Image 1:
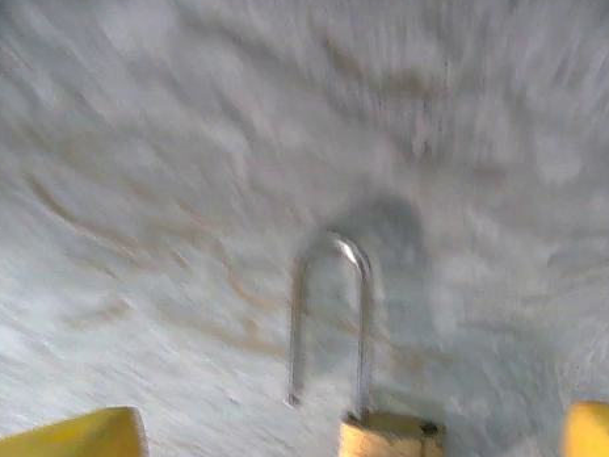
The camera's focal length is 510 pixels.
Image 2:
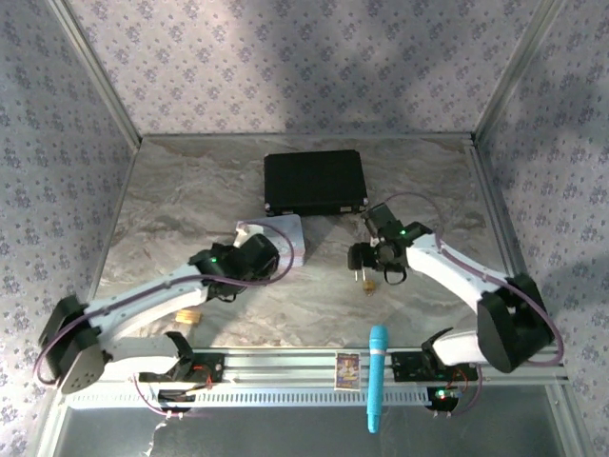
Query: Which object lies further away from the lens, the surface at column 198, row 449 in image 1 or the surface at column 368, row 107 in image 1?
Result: the surface at column 198, row 449 in image 1
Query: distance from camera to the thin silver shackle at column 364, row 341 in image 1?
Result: 15.3 centimeters
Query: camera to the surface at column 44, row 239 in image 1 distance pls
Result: 17.5 centimeters
